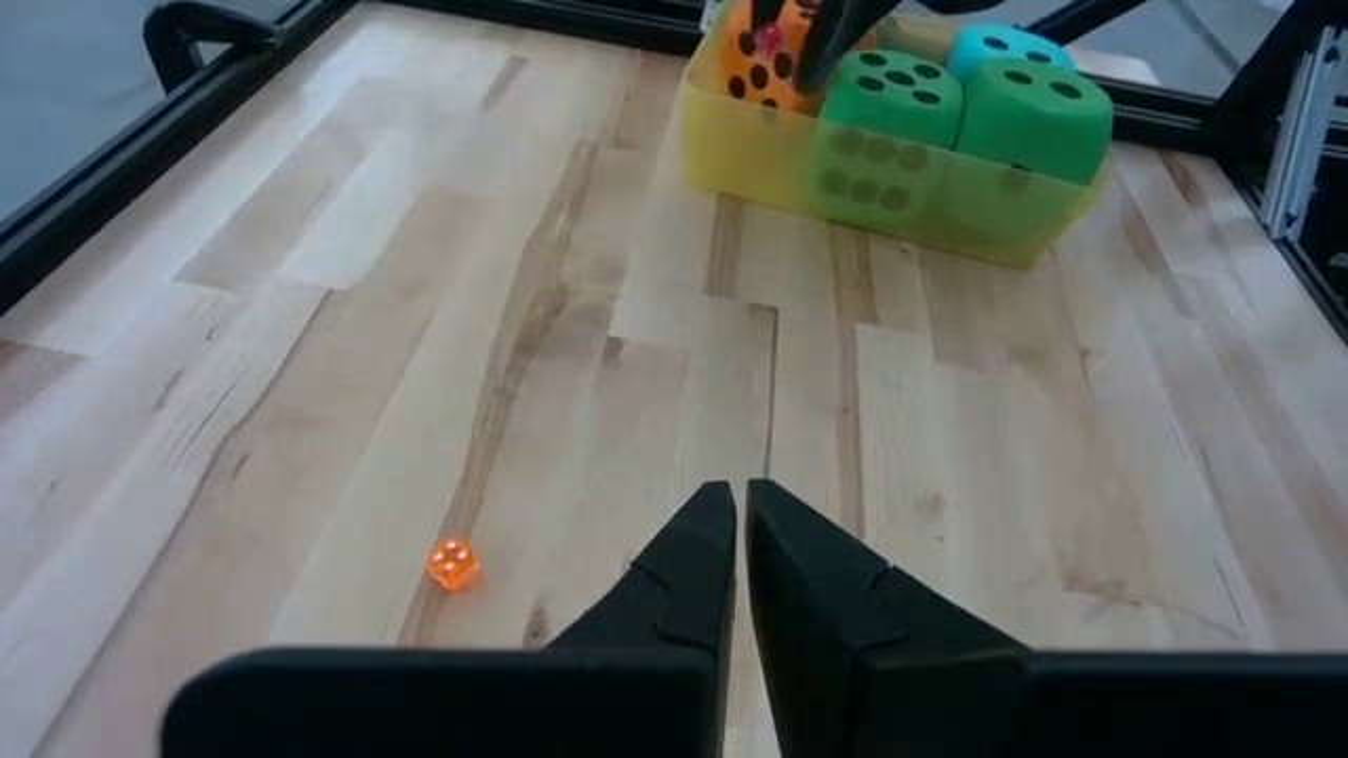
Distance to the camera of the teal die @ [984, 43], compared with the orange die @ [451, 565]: farther.
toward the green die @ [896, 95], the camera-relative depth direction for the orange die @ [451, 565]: farther
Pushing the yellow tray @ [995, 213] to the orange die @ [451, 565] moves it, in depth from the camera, closer
